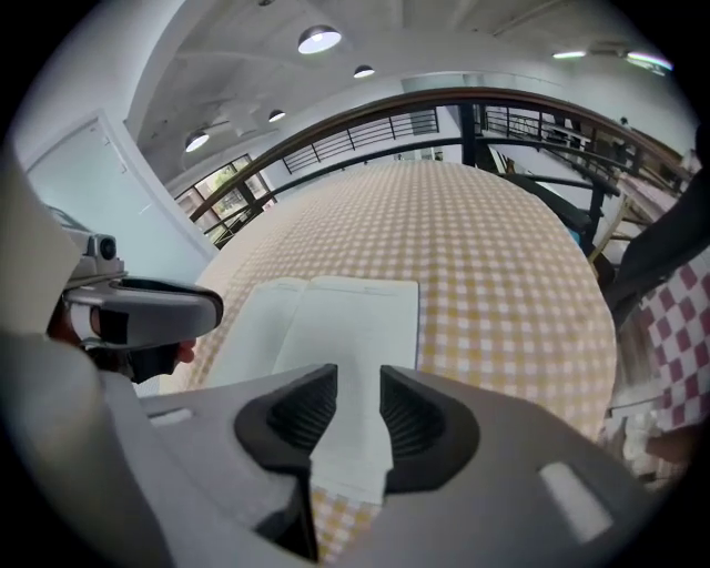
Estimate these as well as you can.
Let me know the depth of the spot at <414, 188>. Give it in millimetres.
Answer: 332
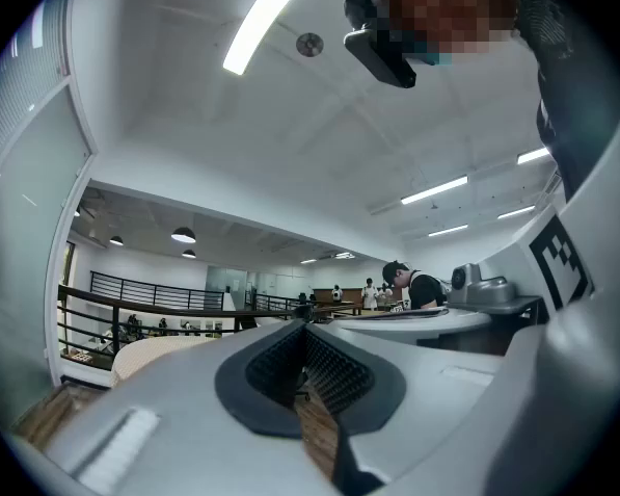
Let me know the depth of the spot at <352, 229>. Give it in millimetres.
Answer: 3882
